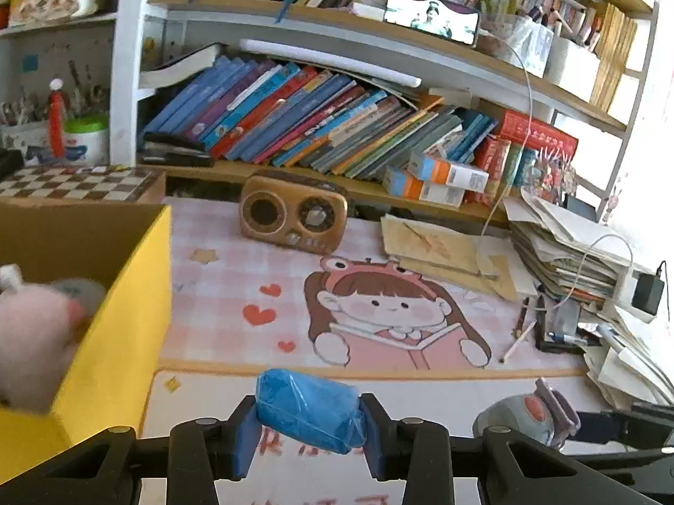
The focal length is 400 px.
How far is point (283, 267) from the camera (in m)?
0.48
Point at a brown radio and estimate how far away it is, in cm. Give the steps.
Location: (300, 212)
Edges: (240, 198), (346, 222)
Size in pixels = √((346 - 240)² + (222 - 198)²) = 109 px
Real size ≈ 13.8 cm
Distance = focal length × real size / size in pixels = 400 × 13.8 / 109 = 50.6 cm
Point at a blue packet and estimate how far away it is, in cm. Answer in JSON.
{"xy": [318, 411], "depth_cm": 13.2}
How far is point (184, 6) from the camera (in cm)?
47.2
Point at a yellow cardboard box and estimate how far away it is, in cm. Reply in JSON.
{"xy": [113, 383], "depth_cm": 20.1}
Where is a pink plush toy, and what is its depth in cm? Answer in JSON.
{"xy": [31, 330], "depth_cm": 18.9}
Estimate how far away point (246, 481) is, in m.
0.25
